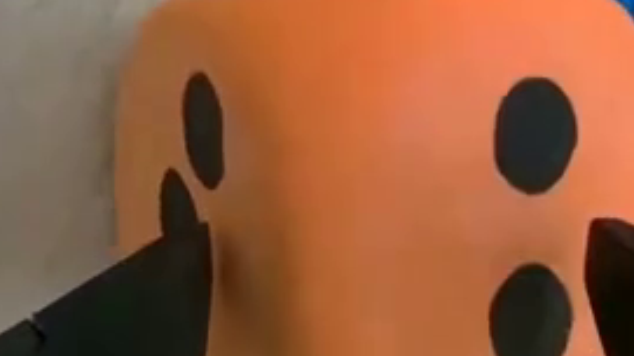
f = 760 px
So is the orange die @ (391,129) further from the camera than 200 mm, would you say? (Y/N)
N
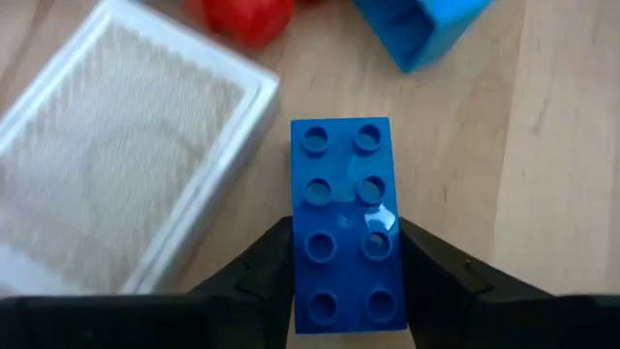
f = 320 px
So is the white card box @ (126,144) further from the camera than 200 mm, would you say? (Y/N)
N
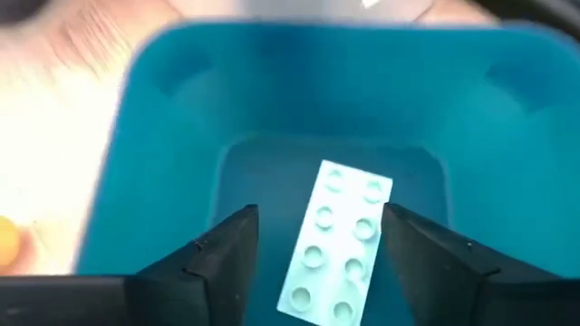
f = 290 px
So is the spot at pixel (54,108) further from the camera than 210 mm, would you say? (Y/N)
N
